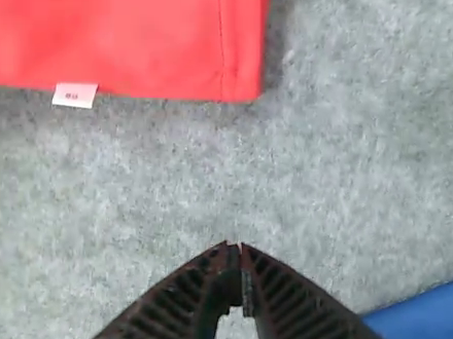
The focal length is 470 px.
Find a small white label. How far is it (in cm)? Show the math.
Pixel: (76, 97)
Endpoints: (53, 96), (94, 96)
Size in the image = 94 - 53 = 41 px
Real size ≈ 1.6 cm
Depth = focal length * real size / size in the image = 470 * 1.6 / 41 = 18.3 cm
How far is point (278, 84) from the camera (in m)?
0.227
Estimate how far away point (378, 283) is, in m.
0.250
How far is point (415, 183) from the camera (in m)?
0.242
